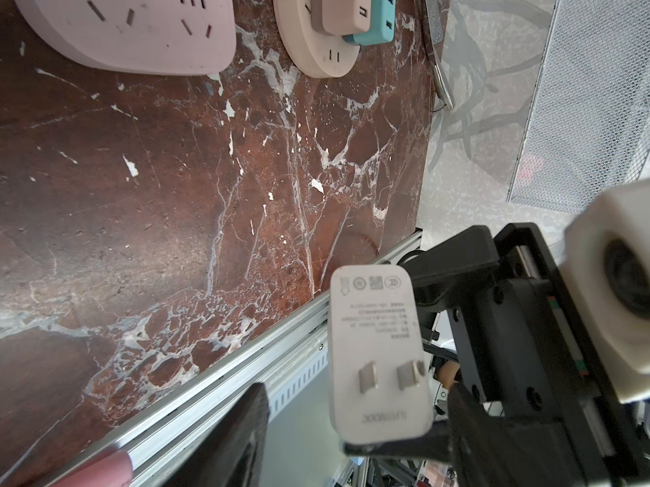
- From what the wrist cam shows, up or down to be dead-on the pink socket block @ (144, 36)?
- Up
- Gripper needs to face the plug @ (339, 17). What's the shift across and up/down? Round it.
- 1 cm left / 14 cm up
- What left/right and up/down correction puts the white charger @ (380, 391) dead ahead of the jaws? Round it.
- 1 cm right / 1 cm up
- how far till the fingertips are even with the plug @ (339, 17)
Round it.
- 21 cm
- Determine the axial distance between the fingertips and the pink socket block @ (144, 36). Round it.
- 12 cm
